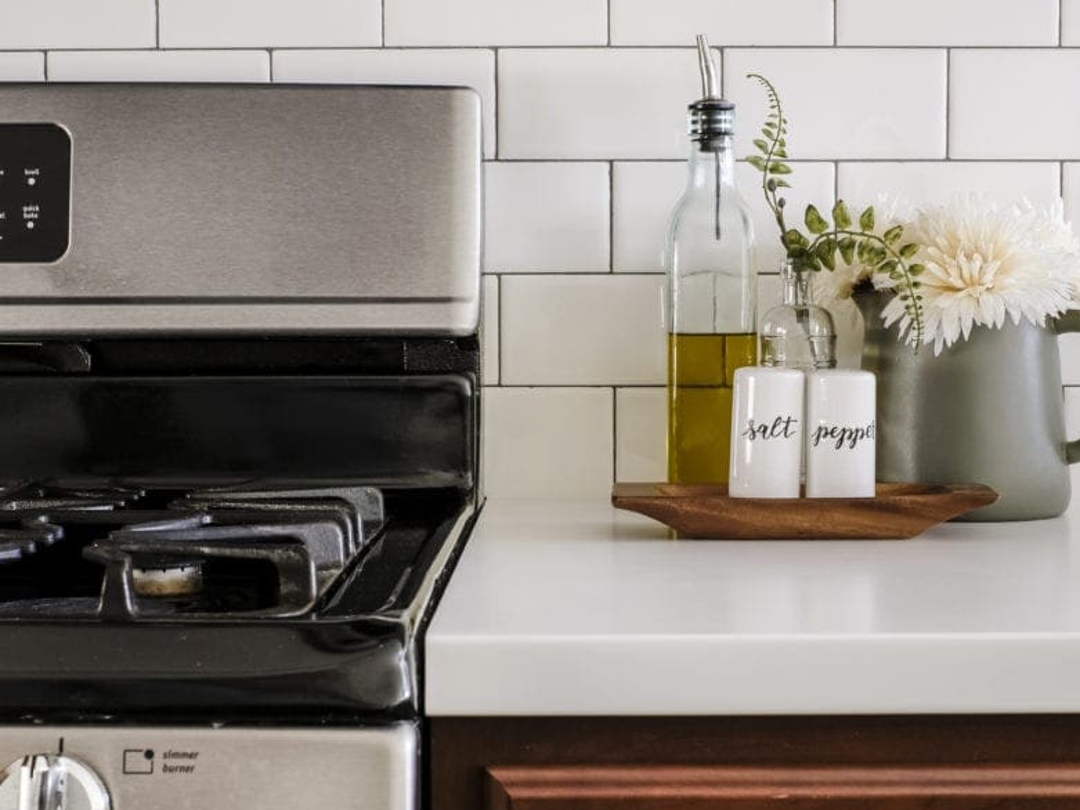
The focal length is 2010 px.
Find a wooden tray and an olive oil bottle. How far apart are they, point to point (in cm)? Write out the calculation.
Wooden tray: at (801, 512), depth ≈ 122.0 cm
Olive oil bottle: at (705, 293), depth ≈ 136.5 cm
Offset in the image plane ≈ 15.0 cm
Depth offset = 136.5 − 122.0 = 14.5 cm
Straight-line distance = √(offset in the image plane² + depth offset²) = √(15.0² + 14.5²) = 20.9 cm
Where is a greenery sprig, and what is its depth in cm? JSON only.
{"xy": [840, 224], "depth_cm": 130.0}
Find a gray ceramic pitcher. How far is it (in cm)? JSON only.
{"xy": [990, 409], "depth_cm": 128.7}
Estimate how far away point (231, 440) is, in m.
1.335
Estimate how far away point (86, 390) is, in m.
1.329
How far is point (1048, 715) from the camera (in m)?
1.003
